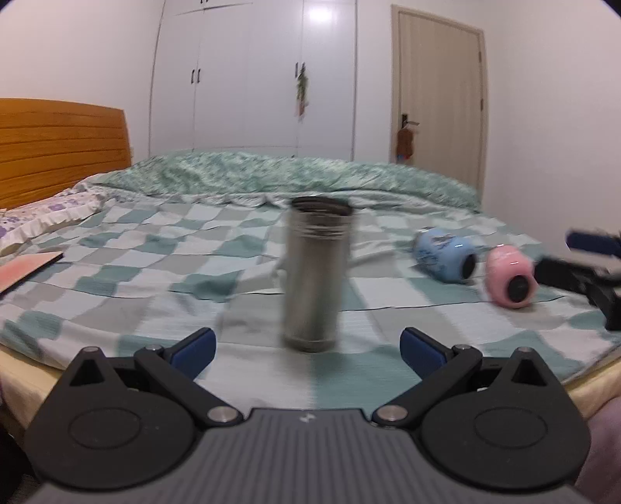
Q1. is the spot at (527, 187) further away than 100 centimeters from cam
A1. Yes.

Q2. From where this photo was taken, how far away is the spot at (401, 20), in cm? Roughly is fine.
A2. 173 centimeters.

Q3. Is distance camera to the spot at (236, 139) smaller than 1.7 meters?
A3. No.

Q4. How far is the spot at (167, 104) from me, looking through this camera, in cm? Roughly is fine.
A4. 198 centimeters.

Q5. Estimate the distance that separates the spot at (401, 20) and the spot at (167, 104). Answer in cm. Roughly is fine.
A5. 211 centimeters.

